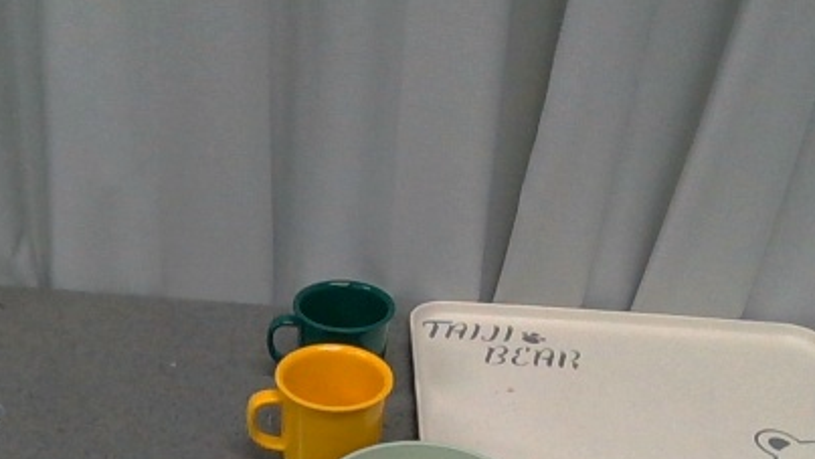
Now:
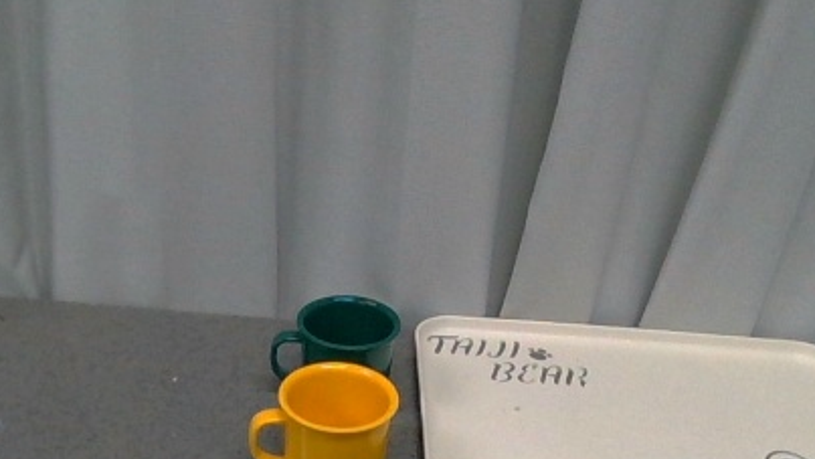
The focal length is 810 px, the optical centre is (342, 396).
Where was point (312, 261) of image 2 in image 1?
[308, 248]
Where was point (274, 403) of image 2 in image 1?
[270, 384]
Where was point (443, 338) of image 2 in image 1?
[438, 323]
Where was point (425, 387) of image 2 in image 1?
[420, 369]
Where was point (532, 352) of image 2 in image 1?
[526, 336]
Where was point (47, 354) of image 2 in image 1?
[47, 341]
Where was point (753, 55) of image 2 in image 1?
[739, 40]
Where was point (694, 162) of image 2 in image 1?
[683, 147]
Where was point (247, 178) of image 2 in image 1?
[243, 166]
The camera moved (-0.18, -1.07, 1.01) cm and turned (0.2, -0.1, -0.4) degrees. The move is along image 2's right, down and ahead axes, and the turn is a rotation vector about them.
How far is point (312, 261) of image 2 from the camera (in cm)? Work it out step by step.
Same point in image 1: (308, 248)
Lens distortion: small
With the camera's turn undone = (308, 248) rotated by (-0.2, 0.1, 0.4) degrees = (310, 251)
Disparity in y = 251 - 261 = -10 px
Pixels from centre = 251 - 396 = -145 px
Depth = (focal length * move down - pixels from centre * move ahead) / disparity = (810 * (-1.07) - (-145) * 1.01) / (-10) = (-866.7 - (-146.45)) / (-10) = -720.25 / (-10) = 72.0 cm
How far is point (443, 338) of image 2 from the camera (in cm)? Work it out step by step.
Same point in image 1: (438, 323)
Lens distortion: small
With the camera's turn undone = (438, 323) rotated by (-0.2, 0.1, 0.4) degrees = (440, 327)
Disparity in y = 327 - 338 = -11 px
Pixels from centre = 327 - 396 = -69 px
Depth = (focal length * move down - pixels from centre * move ahead) / disparity = (810 * (-1.07) - (-69) * 1.01) / (-11) = (-866.7 - (-69.69)) / (-11) = -797.01 / (-11) = 72.5 cm
